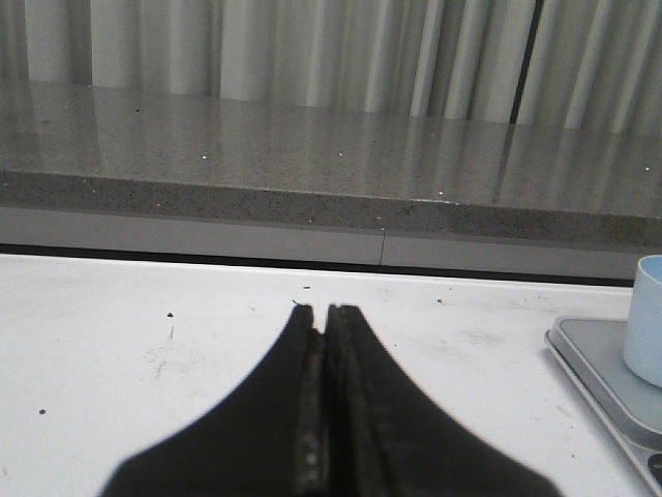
Camera-to-point [494, 388] range? Measure in cm. Digits only.
42.5
From this vantage point, how far off is point [306, 85]? Measure in cm. Digits only.
113.7
What's the straight distance from point [78, 459] over to point [100, 153]? Measure in cm. Digits only.
40.9
How much more depth does point [100, 153] have than point [78, 459]? Measure in cm. Digits only.
31.0
which one closer to camera, point [463, 258] or point [378, 114]?
point [463, 258]
Say the depth of point [184, 256]. Measure in cm. Digits only.
59.9
